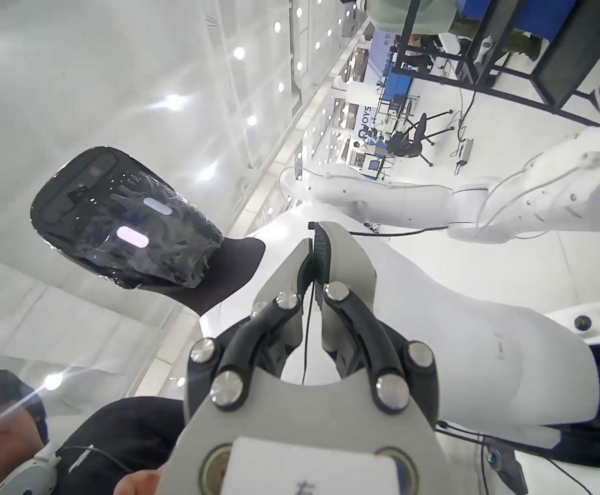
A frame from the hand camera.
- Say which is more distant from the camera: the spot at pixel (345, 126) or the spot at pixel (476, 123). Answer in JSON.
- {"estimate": "spot at pixel (345, 126)"}
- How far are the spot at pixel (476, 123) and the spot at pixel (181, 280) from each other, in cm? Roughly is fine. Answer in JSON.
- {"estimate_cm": 351}
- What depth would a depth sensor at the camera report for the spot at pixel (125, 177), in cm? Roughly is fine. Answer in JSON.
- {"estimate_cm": 28}
